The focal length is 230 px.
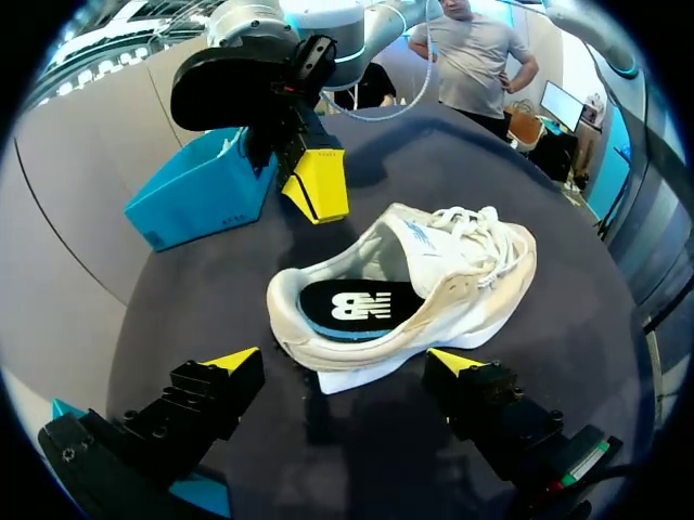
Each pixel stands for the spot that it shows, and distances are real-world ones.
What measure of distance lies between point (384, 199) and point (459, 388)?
0.330 metres

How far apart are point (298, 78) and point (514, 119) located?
5.963ft

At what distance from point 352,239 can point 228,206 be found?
22.8 cm

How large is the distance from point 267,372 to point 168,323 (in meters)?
0.210

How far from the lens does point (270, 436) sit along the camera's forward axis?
17.3cm

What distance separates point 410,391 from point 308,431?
0.341 ft

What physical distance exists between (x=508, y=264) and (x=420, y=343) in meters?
0.101

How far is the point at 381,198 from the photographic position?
1.191 feet

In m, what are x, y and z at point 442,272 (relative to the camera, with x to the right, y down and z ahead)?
(0.060, 0.004, 0.131)

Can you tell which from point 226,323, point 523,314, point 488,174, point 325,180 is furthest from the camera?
point 488,174

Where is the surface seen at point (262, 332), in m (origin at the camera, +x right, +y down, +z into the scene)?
(-0.096, 0.078, 0.250)

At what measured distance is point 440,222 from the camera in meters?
0.174

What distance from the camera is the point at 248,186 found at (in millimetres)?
363

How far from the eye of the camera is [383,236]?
18.4cm

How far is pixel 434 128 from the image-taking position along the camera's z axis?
0.550m

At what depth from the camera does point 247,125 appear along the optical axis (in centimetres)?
14.4

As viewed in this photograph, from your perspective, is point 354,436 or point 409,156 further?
point 409,156

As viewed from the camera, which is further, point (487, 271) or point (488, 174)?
point (488, 174)

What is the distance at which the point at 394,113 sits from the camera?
68.7cm

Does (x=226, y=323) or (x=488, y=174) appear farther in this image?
(x=488, y=174)

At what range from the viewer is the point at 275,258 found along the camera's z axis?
321 mm

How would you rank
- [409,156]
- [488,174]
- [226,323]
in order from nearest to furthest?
[226,323] → [488,174] → [409,156]

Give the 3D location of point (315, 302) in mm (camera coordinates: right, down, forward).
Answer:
(-20, 25, 154)
